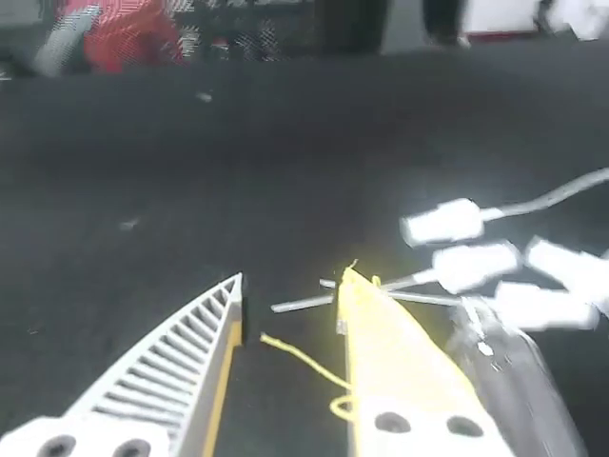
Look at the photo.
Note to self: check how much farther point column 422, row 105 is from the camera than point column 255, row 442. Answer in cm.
15.6
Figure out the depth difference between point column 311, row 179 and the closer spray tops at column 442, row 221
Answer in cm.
4.6
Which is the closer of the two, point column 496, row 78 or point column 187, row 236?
point column 187, row 236
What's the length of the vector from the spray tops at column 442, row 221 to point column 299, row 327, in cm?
11.9
